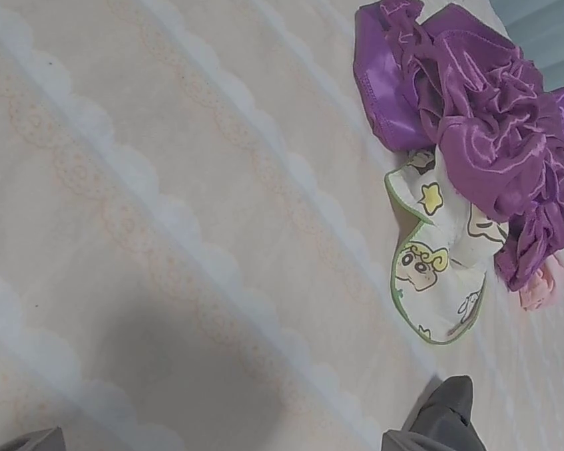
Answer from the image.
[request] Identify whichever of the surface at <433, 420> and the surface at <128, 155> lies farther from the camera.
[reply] Between the surface at <433, 420> and the surface at <128, 155>, the greater distance from the camera belongs to the surface at <433, 420>.
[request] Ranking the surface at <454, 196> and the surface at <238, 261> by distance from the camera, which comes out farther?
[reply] Of the surface at <454, 196> and the surface at <238, 261>, the more remote from the camera is the surface at <454, 196>.
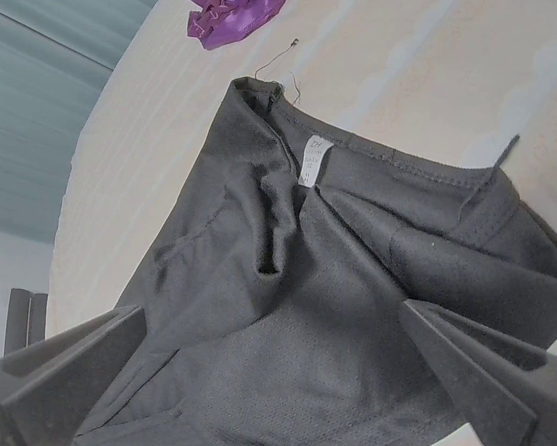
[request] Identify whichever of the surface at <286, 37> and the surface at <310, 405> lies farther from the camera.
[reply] Between the surface at <286, 37> and the surface at <310, 405>, the greater distance from the camera belongs to the surface at <286, 37>.
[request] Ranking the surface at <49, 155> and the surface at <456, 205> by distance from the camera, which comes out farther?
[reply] Of the surface at <49, 155> and the surface at <456, 205>, the more remote from the camera is the surface at <49, 155>.
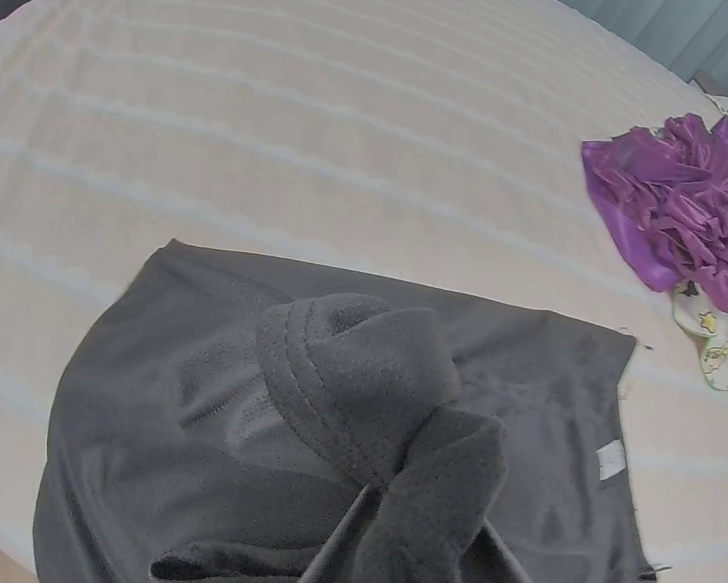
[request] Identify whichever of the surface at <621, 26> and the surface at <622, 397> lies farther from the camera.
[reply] Between the surface at <621, 26> and the surface at <622, 397>, the greater distance from the camera belongs to the surface at <621, 26>.
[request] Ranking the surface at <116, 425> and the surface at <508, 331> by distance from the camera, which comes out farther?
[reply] Of the surface at <116, 425> and the surface at <508, 331>, the more remote from the camera is the surface at <508, 331>.
